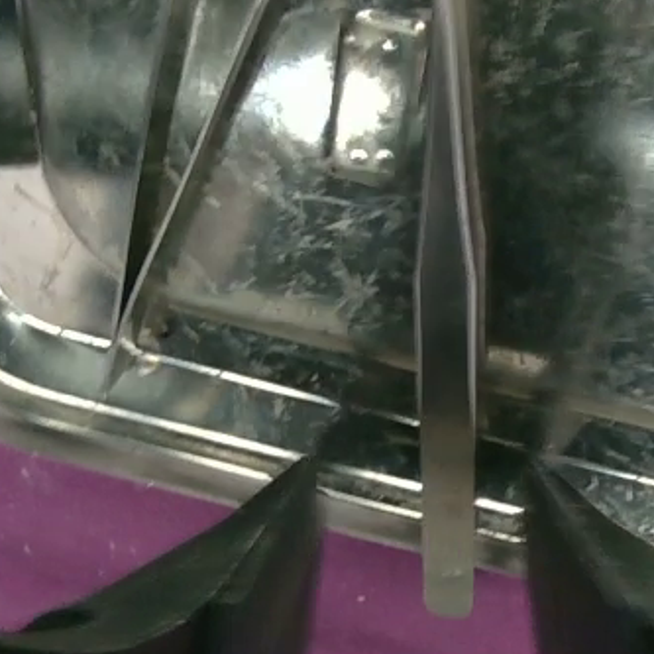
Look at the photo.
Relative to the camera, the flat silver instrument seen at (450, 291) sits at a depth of 5 inches.
